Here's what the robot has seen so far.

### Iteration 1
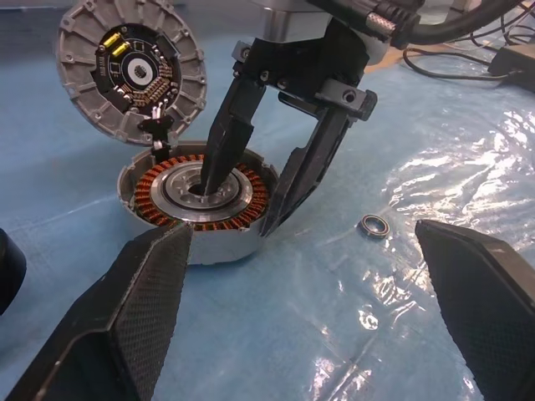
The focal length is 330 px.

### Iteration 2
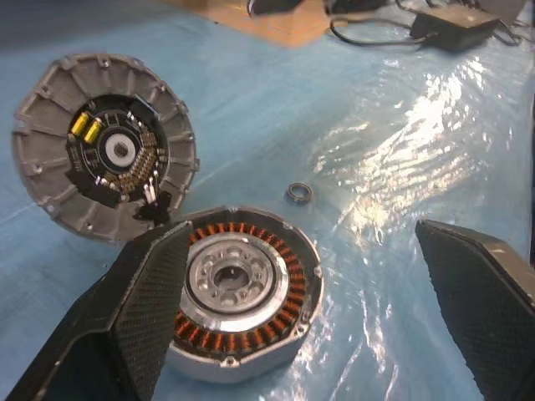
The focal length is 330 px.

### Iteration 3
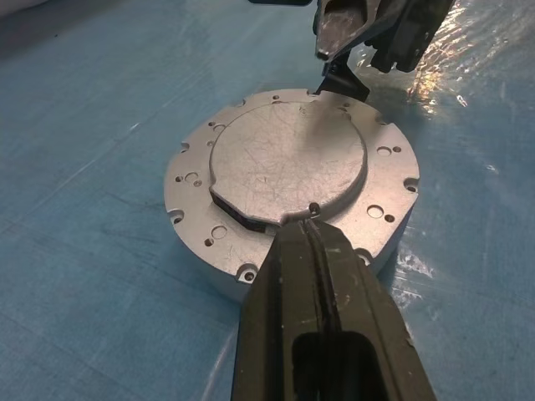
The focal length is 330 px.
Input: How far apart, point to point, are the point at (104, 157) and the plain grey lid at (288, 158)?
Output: ~13.7 cm
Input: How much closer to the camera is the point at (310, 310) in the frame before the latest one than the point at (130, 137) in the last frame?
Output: 5.6 cm
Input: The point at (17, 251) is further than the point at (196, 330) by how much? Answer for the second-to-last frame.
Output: ~3.6 cm
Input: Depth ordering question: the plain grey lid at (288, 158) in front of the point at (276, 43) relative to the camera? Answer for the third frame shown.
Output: Yep
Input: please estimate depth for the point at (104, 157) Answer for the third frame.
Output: ~20.6 cm
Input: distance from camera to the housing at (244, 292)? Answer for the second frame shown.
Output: ~16.5 cm
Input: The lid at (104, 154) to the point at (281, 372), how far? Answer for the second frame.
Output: ~13.8 cm
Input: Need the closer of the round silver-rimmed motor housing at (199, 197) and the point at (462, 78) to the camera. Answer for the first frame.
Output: The round silver-rimmed motor housing at (199, 197)
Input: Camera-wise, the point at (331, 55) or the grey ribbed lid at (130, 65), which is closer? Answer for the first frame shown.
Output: The point at (331, 55)
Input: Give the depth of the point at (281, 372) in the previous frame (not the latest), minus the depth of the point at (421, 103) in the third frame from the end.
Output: -23.9 cm
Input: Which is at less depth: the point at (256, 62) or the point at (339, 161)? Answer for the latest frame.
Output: The point at (339, 161)
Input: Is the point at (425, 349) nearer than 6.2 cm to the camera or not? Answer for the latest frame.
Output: Nope
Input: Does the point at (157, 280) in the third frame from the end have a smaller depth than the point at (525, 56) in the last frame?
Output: Yep
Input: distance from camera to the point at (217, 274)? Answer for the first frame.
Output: ~17.8 cm
